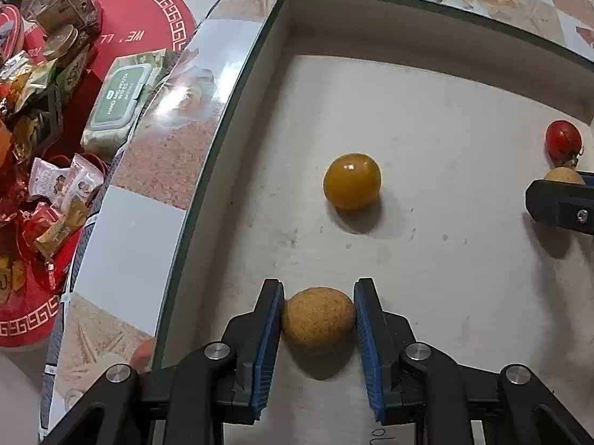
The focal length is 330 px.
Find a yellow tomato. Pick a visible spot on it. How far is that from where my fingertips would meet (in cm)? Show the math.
Where the fingertips would meet: at (318, 289), depth ≈ 13.1 cm
Yellow tomato: at (351, 180), depth ≈ 12.9 cm
Forward = object depth - fingertip depth = 12.9 - 13.1 = -0.2 cm
Right of the fingertips ≈ 1.3 cm
Down from the fingertips ≈ -4.4 cm
Distance = √(forward² + right² + down²) = √((-0.2)² + 1.3² + (-4.4)²) = 4.6 cm
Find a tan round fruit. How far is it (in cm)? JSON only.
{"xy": [318, 317], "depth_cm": 10.6}
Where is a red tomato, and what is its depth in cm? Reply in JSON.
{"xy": [562, 140], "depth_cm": 13.7}
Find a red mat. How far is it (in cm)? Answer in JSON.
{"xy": [138, 19], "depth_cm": 47.2}
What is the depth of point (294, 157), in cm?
15.3
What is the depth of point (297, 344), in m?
0.108
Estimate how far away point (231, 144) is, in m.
0.136
